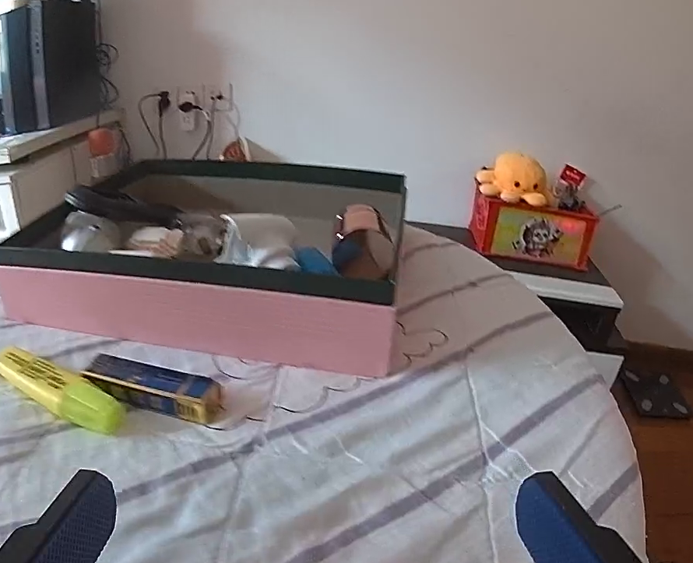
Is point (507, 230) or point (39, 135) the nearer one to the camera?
point (39, 135)

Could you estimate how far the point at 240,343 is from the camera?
0.890ft

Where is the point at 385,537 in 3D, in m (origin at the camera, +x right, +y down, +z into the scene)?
(0.017, 0.100, 0.169)

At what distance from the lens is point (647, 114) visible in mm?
1212

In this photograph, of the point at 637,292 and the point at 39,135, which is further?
the point at 637,292

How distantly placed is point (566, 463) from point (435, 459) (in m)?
0.07

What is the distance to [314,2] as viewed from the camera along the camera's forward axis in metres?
1.19

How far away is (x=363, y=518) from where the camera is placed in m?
0.18

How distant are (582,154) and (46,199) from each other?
1.50 meters

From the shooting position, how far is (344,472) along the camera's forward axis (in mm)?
200

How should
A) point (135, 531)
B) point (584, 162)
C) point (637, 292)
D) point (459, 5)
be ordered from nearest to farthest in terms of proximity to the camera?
point (135, 531)
point (459, 5)
point (584, 162)
point (637, 292)

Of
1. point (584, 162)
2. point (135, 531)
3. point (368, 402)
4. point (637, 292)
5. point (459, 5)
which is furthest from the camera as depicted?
point (637, 292)

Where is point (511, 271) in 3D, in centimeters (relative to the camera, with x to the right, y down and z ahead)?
(42.2, -3.3, 117.9)

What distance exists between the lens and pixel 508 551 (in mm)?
163

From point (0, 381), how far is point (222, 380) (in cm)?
14.2

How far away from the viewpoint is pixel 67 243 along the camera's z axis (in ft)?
1.03

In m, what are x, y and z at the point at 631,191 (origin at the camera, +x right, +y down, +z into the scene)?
(0.908, -0.309, 1.322)

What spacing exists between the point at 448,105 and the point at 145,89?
91.1 cm

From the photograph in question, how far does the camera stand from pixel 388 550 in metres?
0.16

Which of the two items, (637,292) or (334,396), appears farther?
(637,292)

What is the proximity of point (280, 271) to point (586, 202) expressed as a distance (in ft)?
4.54

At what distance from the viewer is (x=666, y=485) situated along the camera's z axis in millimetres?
1035

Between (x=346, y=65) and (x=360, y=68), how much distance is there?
40 mm
